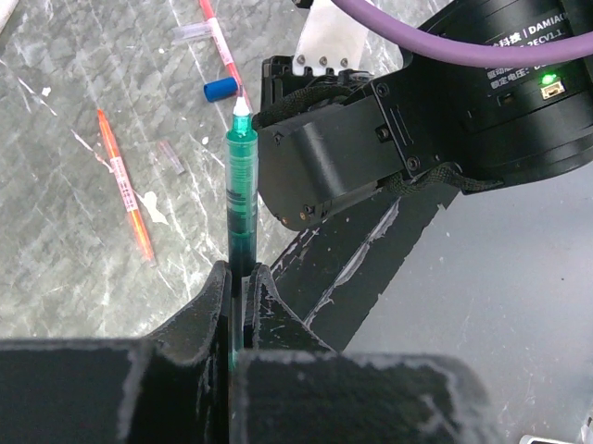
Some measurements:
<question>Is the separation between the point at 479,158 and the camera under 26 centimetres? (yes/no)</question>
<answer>yes</answer>
